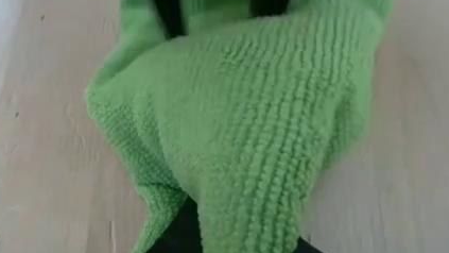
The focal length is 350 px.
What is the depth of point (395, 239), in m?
0.084
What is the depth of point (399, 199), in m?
0.086
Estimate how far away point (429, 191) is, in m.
0.086
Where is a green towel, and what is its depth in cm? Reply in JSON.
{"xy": [229, 105], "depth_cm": 8.9}
